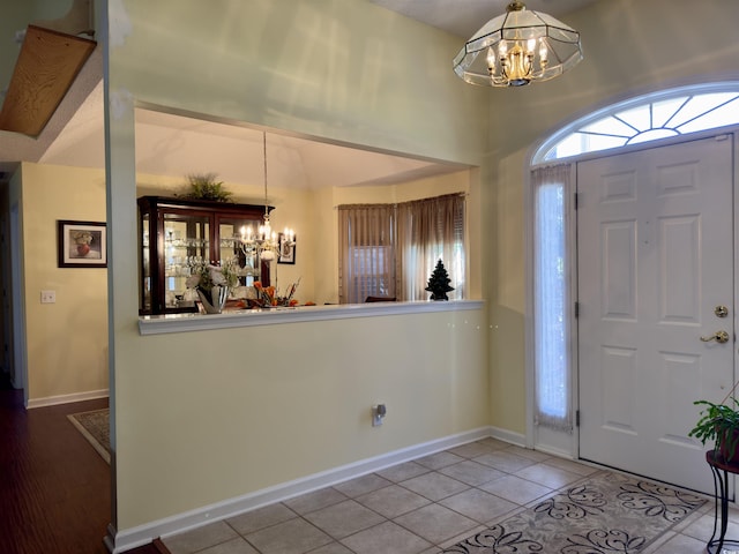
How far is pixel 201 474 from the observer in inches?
110

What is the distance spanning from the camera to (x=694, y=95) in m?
3.14

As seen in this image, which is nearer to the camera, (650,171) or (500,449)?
(650,171)

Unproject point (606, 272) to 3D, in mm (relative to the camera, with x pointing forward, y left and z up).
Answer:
(3514, -1641, 28)

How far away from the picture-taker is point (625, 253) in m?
3.42

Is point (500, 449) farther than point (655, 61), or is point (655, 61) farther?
point (500, 449)

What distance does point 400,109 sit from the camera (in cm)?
371

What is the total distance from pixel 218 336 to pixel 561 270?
8.14 feet

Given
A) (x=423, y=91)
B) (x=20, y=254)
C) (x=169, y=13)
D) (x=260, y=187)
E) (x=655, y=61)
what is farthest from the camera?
(x=260, y=187)

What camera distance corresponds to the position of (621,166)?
11.2 ft

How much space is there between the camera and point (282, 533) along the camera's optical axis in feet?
8.79

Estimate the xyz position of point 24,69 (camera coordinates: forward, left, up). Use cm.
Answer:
(295, 200, 120)

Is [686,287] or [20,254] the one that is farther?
[20,254]

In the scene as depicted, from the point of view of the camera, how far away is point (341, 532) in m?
2.69

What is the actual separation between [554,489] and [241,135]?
4.71 meters

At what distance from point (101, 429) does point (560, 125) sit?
14.9 feet

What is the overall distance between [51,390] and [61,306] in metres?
0.87

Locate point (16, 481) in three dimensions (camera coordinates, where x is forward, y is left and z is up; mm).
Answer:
(3355, 2329, -1353)

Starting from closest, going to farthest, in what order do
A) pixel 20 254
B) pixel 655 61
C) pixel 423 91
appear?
pixel 655 61, pixel 423 91, pixel 20 254

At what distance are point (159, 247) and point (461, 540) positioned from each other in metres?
4.31

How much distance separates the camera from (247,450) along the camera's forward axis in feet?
9.74

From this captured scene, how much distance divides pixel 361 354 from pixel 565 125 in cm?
223

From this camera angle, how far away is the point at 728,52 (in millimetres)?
2900
